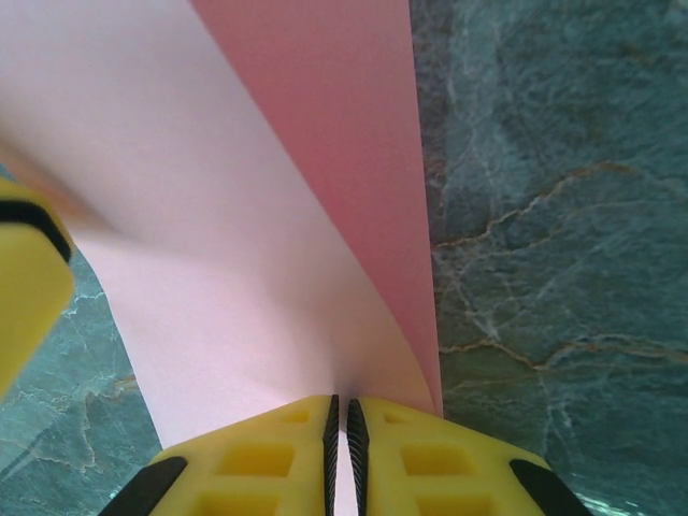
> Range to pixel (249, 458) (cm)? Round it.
~7 cm
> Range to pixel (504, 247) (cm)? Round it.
~6 cm
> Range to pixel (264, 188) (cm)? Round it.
~8 cm
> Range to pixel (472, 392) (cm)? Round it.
~8 cm
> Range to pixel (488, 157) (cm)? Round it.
~6 cm
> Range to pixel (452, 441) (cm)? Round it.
~7 cm
